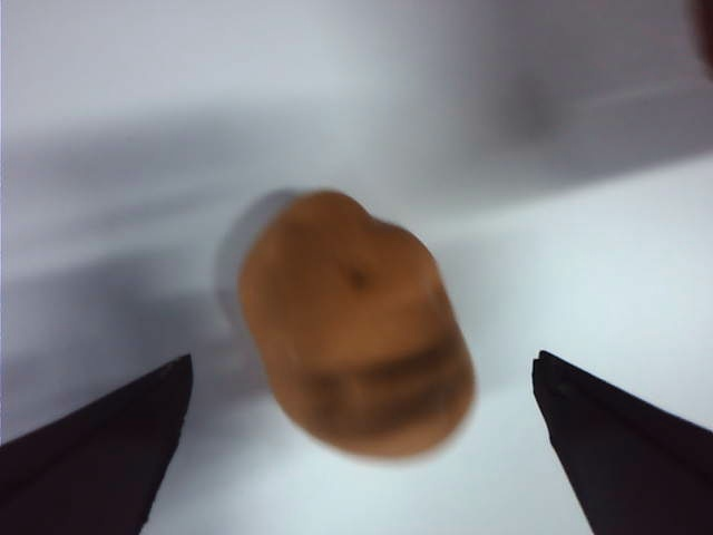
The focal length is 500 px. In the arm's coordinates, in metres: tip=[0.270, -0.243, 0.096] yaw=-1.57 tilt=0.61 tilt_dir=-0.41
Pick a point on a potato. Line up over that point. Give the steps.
Potato: at (353, 321)
Going straight down, the gripper lands at: (341, 370)
Gap right in the image: about 0.004 m
Gap up in the image: about 0.016 m
Image right, in the arm's axes = (cos(yaw), sin(yaw)) = (cos(-1.57), sin(-1.57)) = (0.001, -1.000)
Image up, in the arm's axes = (-sin(yaw), cos(yaw)) = (1.000, 0.001)
Move = gap right * image right + gap up * image up = 0.004 * (0.001, -1.000) + 0.016 * (1.000, 0.001) = (0.016, -0.004) m
Goal = tip + move = (0.270, -0.243) + (0.016, -0.004) = (0.286, -0.247) m
Distance to move = sqrt(0.016^2 + (-0.004)^2) = 0.016 m
Already lined up (within 0.02 m)? 0.016 < 0.02, so yes
